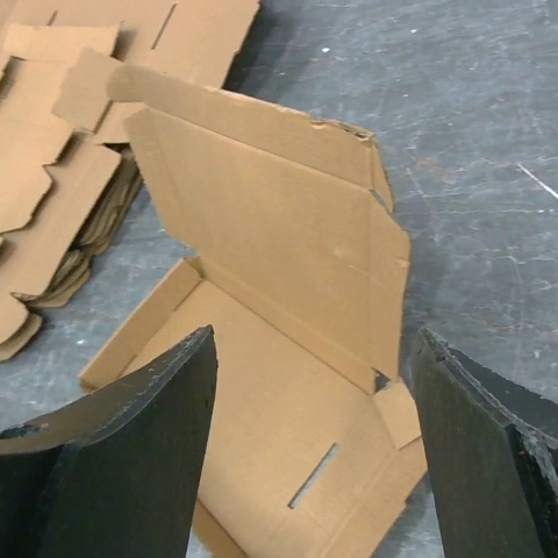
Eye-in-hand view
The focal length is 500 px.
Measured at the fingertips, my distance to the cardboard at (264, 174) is 15.6 cm.
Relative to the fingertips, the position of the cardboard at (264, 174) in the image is higher.
